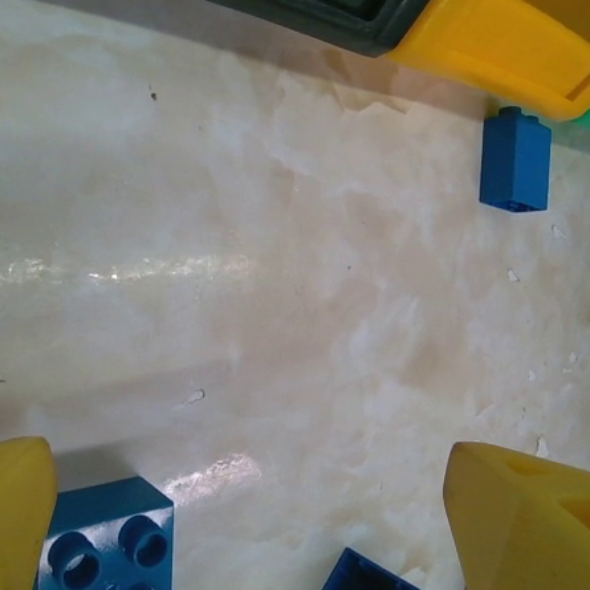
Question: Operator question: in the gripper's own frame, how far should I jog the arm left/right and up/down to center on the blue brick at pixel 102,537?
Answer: Left 3.2cm and down 3.0cm

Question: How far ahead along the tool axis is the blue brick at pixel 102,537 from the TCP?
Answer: 0.8cm

